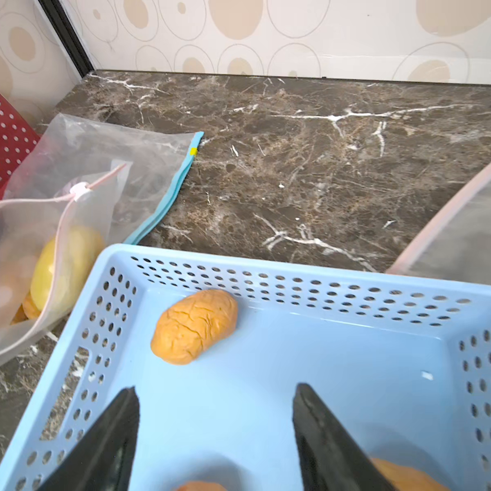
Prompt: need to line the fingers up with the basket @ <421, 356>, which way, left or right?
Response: Right

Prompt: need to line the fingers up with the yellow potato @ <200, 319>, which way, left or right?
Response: Left

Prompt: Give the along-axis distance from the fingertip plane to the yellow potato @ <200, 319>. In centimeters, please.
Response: 13.1 centimeters

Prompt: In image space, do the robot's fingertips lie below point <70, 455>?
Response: No

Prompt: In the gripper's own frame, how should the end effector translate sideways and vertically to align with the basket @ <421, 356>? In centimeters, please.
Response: Right by 18.2 centimeters and down by 10.4 centimeters

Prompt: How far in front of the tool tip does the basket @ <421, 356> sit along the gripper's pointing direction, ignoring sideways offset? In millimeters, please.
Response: 115 millimeters

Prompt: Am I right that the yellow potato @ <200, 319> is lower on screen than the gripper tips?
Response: No

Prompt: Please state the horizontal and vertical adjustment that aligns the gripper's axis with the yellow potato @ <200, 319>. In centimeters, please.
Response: Left by 1.4 centimeters and down by 8.0 centimeters

